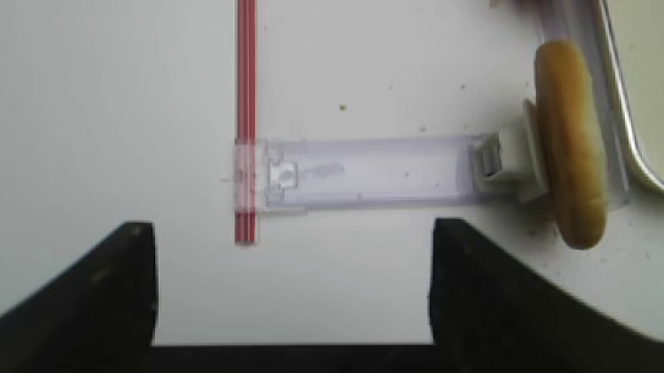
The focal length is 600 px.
To grab the pale bun, do I steer left or right?
Answer: right
How much does the wrist need to advance for the fingertips to be even with the pale bun? Answer in cm. Digits only.
Answer: 9.8
